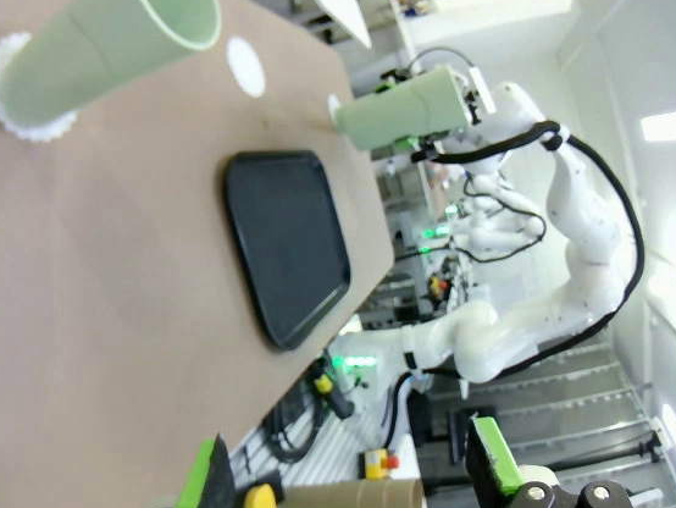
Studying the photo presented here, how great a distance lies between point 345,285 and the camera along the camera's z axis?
0.795m

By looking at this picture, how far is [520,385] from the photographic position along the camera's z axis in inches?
168.11

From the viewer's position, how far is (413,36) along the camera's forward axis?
3613 mm

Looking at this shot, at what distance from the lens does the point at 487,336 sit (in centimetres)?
91.8

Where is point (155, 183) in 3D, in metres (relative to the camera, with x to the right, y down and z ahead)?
(-0.175, -0.069, 0.402)

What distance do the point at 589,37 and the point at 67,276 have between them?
459.8 cm

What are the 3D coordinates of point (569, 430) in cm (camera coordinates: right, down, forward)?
(228.5, 168.8, 371.1)

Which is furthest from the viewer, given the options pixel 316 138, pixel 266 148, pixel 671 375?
pixel 671 375

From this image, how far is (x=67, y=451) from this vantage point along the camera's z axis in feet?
0.825

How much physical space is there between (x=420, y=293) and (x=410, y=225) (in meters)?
0.427

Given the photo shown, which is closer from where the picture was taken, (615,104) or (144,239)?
(144,239)

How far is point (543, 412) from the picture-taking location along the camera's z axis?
12.808ft

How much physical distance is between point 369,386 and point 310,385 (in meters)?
0.221

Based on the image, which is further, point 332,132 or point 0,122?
point 332,132

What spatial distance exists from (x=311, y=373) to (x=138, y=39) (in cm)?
79.3

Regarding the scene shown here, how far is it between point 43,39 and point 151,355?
26.8 cm

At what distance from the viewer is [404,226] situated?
258.3 cm

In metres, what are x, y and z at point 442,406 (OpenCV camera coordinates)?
(0.898, 1.282, 3.569)

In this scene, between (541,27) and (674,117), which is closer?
(674,117)

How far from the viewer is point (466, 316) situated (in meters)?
0.969

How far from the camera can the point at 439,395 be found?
357.8cm

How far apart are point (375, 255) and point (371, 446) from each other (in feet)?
1.823

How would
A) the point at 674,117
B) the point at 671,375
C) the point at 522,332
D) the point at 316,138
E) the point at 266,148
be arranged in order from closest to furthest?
the point at 266,148 → the point at 316,138 → the point at 522,332 → the point at 674,117 → the point at 671,375
